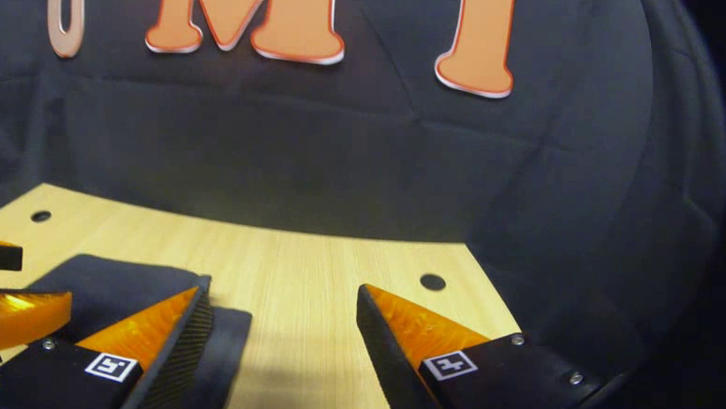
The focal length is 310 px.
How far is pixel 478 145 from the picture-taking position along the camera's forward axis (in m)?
0.576

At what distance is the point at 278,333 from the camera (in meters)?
0.397

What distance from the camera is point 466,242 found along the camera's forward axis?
754mm

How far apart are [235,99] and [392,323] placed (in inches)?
19.27

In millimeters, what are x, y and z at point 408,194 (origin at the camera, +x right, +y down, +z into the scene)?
(97, -21, 627)

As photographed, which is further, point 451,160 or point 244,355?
point 451,160

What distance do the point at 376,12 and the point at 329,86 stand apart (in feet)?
0.547

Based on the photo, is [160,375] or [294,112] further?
[294,112]

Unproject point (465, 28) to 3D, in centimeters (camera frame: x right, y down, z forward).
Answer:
(20.5, -32.7, 42.5)

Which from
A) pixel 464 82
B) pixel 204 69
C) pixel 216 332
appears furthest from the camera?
pixel 464 82

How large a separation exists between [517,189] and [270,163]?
0.571 m

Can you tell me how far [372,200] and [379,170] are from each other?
7.9 centimetres

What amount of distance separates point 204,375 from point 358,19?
0.616 metres

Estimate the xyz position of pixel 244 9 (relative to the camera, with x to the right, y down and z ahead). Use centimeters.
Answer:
(-16.9, -35.4, 36.1)

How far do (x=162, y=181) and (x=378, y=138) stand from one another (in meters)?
0.472

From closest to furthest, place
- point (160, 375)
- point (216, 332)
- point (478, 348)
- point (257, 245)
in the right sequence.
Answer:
point (160, 375)
point (478, 348)
point (216, 332)
point (257, 245)

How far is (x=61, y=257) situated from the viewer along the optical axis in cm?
34.1

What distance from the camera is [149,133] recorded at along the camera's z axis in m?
0.479

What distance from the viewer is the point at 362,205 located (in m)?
0.632

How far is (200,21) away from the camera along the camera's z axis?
1.190 ft

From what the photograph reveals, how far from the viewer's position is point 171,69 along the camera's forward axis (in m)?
0.409

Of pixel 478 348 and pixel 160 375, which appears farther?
pixel 478 348

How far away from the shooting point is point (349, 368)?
0.368 meters
